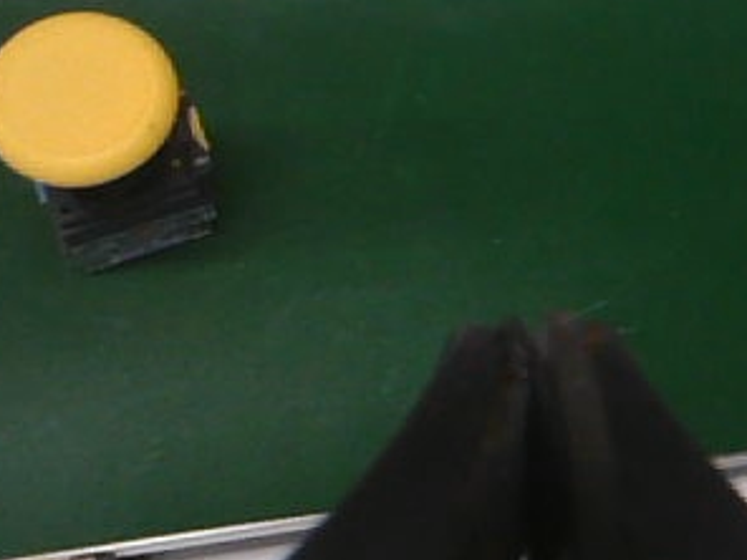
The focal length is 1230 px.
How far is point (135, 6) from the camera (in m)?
0.339
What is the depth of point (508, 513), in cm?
9.2
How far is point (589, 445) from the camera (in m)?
0.092
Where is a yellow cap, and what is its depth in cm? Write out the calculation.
Pixel: (82, 89)
Edge pixels: (79, 13), (79, 185)
Apparent span = 185 - 13 = 172 px
Physical span: about 3.7 cm
Distance = focal length * physical span / apparent span = 1230 * 3.7 / 172 = 26.5 cm
